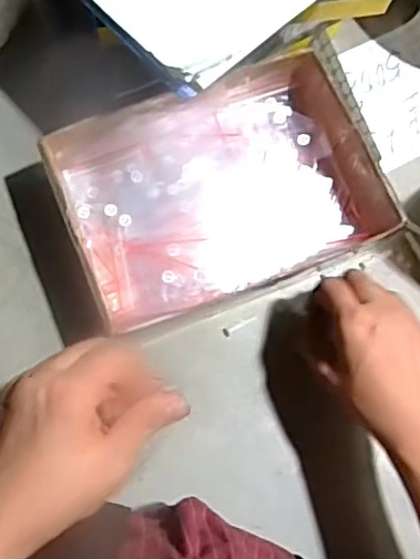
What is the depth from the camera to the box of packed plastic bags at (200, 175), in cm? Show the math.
Opposite edges: (70, 237), (363, 135)
Actual size across the line of sight ≈ 26.3 cm
Size in pixels = √((363 − 70)² + (237 − 135)²) = 310 px
Focal length ≈ 640 px
Distance from the camera = focal length × actual size ÷ size in pixels = 640 × 26.3 ÷ 310 = 54.3 cm
